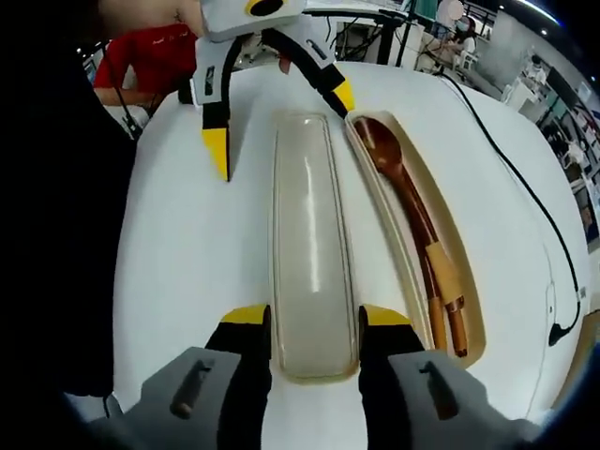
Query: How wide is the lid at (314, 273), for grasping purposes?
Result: Looks like 5.2 cm.
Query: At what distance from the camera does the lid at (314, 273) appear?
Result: It's about 12.9 cm away.
